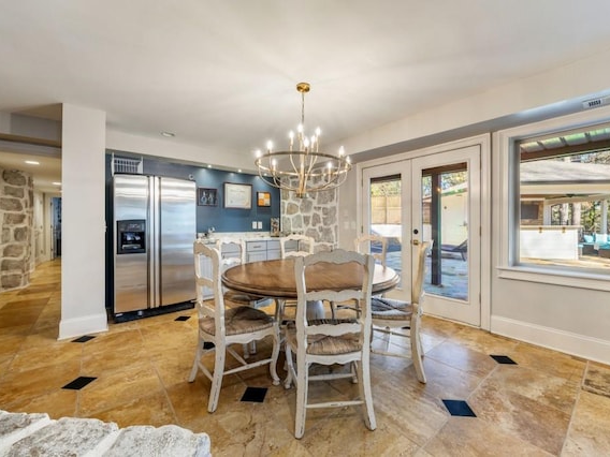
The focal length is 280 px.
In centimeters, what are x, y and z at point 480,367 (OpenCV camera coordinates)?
(136, 108, 218)

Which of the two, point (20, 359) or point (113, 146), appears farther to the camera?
point (113, 146)

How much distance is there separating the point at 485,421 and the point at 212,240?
3.52 m

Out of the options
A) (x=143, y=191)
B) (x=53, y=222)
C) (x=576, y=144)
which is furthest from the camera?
(x=53, y=222)

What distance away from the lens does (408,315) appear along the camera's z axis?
206 cm

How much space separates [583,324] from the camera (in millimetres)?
2358

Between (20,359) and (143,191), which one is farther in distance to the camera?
(143,191)

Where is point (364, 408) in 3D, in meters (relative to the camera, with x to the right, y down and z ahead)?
(0.33, 0.99, 1.55)

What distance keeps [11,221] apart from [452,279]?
6753 mm

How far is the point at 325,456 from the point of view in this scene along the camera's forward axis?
1.35 metres

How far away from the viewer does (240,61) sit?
2.06 metres

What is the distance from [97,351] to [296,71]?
2934mm

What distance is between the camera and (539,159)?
2784mm

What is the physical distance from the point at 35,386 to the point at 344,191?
12.6 feet

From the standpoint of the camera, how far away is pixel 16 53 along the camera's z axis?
6.45 ft

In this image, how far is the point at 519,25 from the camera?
1.71 m

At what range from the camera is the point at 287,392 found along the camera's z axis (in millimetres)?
1876

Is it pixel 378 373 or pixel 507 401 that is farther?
pixel 378 373

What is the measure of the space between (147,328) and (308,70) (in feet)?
9.89

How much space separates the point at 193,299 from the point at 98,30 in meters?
3.04

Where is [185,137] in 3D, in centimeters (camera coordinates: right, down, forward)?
(-160, -121, 375)

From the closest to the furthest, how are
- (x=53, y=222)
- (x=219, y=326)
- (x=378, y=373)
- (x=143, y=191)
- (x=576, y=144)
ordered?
1. (x=219, y=326)
2. (x=378, y=373)
3. (x=576, y=144)
4. (x=143, y=191)
5. (x=53, y=222)

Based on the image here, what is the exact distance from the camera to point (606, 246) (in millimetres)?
2417
